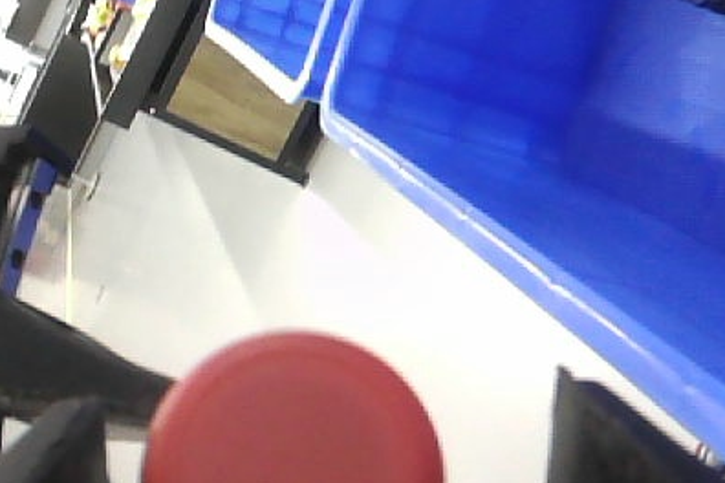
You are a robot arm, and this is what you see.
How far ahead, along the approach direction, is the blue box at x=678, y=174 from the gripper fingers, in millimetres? 355 mm
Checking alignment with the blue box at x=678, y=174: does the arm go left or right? right
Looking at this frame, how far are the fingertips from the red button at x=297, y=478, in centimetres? 1.0 cm
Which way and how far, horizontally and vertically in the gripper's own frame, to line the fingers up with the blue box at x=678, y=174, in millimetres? 188 mm right, then 79 mm down
